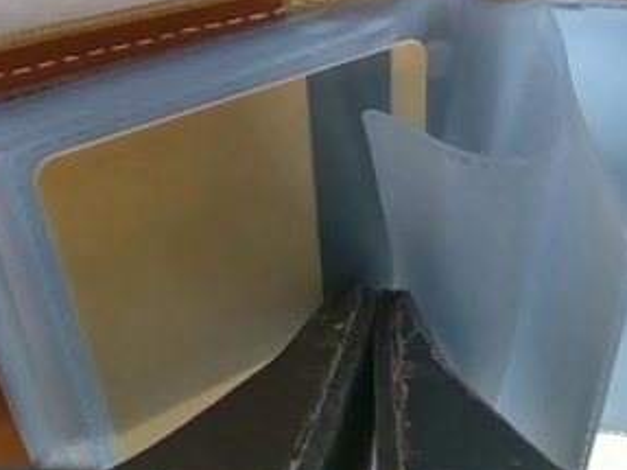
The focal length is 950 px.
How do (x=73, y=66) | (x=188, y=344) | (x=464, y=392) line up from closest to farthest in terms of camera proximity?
(x=464, y=392)
(x=73, y=66)
(x=188, y=344)

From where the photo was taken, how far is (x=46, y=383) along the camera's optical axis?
13.5 cm

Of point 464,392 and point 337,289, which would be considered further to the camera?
point 337,289

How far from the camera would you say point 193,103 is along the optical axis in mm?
121

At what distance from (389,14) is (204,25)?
25mm

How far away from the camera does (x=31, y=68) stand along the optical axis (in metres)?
0.117

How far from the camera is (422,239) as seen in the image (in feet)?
0.479

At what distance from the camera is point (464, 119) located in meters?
0.141

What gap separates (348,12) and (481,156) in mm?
31

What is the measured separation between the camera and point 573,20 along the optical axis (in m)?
0.131

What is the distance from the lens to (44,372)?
0.134 meters

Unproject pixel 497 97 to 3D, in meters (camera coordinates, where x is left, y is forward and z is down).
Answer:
(-0.027, 0.138, -0.020)

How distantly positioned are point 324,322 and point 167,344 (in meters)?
0.028

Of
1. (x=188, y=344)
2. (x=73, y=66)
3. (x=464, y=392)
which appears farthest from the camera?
(x=188, y=344)

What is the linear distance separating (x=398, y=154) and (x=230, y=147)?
2.6cm

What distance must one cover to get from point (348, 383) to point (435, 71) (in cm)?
5.3

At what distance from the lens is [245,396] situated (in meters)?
0.097

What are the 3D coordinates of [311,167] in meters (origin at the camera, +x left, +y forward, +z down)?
(0.000, 0.135, -0.010)

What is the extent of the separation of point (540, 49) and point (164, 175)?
56 mm

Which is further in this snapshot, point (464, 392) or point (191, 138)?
point (191, 138)

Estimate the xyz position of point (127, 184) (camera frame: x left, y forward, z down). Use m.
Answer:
(0.023, 0.123, -0.007)

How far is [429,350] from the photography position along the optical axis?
0.111 metres
